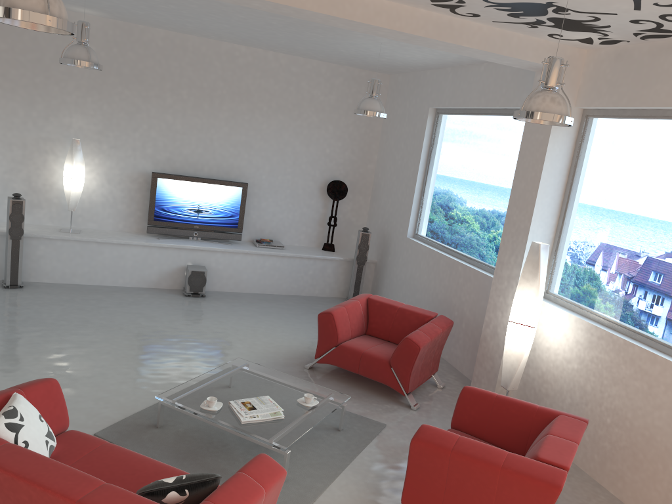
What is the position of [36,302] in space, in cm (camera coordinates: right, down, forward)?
(-353, 60, 686)

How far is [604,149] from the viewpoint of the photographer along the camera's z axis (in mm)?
5108

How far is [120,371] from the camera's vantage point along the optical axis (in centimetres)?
543

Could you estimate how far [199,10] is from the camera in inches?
242

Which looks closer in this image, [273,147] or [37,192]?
[37,192]

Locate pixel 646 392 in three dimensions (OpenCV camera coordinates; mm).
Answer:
(2334, 1057, 4371)

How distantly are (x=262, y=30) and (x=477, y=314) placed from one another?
4097 mm

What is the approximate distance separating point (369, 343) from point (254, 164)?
12.8 ft

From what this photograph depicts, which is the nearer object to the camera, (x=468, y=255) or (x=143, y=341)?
(x=143, y=341)

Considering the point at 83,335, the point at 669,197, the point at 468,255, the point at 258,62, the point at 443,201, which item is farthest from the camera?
the point at 258,62

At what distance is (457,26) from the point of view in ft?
15.6

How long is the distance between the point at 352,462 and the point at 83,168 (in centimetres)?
550

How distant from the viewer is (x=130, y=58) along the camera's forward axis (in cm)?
791

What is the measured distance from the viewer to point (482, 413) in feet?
14.4

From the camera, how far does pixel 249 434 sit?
4085 mm

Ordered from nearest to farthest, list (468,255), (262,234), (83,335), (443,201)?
(83,335) → (468,255) → (443,201) → (262,234)

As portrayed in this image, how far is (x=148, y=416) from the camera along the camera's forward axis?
4.67 m

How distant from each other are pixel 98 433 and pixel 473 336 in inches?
157

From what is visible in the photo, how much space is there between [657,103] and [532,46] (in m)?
1.14

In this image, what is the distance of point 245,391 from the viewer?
474 centimetres

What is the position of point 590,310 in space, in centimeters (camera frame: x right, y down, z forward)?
(223, 51, 510)

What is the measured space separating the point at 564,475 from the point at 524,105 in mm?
2277

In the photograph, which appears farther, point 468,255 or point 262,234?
point 262,234
